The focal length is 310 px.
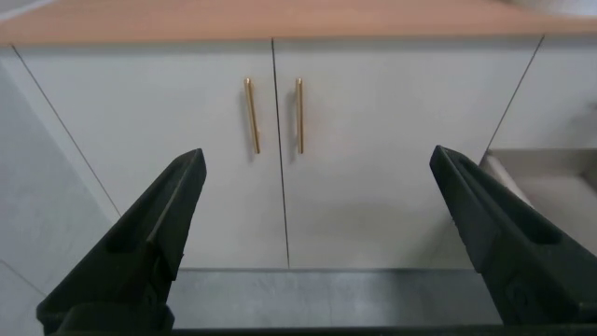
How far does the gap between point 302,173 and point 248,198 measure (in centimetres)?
14.8

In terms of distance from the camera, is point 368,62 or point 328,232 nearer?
point 368,62

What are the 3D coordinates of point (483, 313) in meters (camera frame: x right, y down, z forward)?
(0.569, 0.426, 0.923)

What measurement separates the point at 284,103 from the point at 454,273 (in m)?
0.867

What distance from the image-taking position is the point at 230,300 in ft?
3.238

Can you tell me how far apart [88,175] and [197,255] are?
0.356 metres

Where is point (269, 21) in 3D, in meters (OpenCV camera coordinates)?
(-0.043, -0.232, 0.463)

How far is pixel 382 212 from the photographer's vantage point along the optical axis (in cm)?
74.3

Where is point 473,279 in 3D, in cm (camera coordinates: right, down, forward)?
(58.0, 34.9, 99.9)

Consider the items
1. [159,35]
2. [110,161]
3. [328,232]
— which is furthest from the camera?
[328,232]

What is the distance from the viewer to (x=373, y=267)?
3.017 ft

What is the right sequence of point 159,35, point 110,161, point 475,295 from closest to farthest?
point 159,35 → point 110,161 → point 475,295

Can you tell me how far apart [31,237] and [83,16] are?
41.2cm

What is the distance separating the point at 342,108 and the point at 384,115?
0.259ft

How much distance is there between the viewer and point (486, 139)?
0.591 metres

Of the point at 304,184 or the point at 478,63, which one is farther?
the point at 304,184

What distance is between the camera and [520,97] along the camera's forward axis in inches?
20.79

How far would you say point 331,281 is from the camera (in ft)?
3.362

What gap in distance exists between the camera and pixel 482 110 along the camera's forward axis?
0.546m

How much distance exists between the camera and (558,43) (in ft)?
1.517

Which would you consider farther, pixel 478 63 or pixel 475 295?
pixel 475 295

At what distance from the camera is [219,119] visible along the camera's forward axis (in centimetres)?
56.1

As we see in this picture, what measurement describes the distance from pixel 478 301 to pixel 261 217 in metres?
0.744
